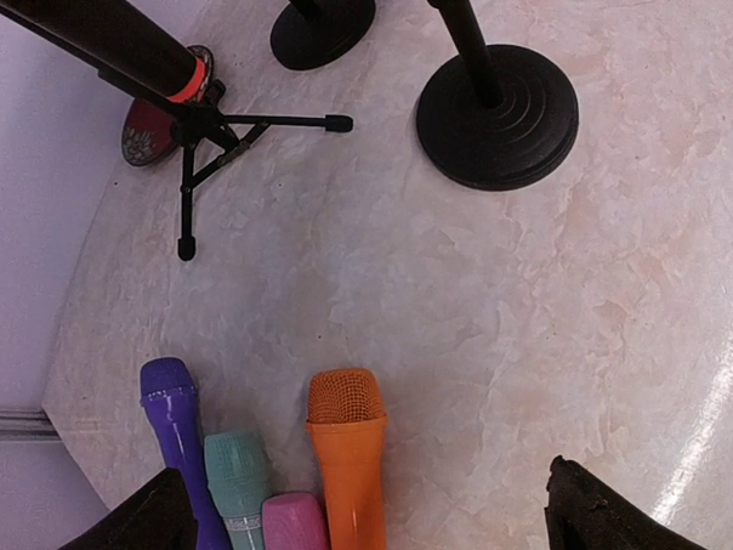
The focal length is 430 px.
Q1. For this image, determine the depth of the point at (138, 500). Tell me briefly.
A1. About 0.073 m from the camera.

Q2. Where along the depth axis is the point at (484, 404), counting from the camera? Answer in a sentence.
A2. It's roughly 0.240 m from the lens.

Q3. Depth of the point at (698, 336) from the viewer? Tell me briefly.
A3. Close to 0.192 m.

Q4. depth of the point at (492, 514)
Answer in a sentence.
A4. The camera is 0.222 m from the point at (492, 514).

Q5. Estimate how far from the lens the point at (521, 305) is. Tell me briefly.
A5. 0.243 m.

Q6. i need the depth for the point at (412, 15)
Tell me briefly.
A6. Roughly 0.325 m from the viewpoint.

